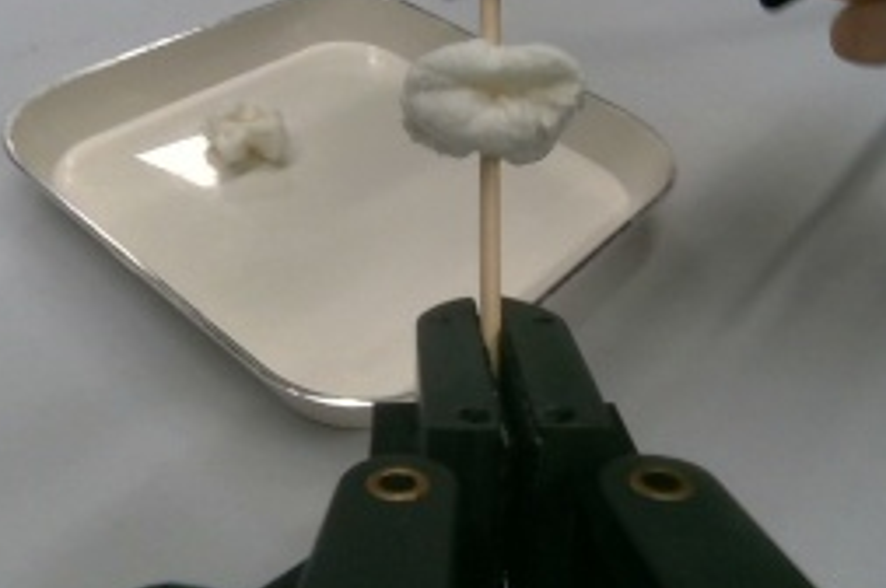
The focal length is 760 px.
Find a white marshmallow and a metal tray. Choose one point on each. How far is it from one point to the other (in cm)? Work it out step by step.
White marshmallow: at (243, 134), depth ~ 21.9 cm
Metal tray: at (299, 253), depth ~ 20.4 cm
Offset in the image plane ~ 4.0 cm
Depth offset = 21.9 - 20.4 = 1.5 cm
Straight-line distance = sqrt(offset in the image plane**2 + depth offset**2) = sqrt(4.0**2 + 1.5**2) = 4.3 cm
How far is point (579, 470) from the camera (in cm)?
7.3
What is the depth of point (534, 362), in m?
0.085
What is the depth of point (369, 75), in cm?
27.0
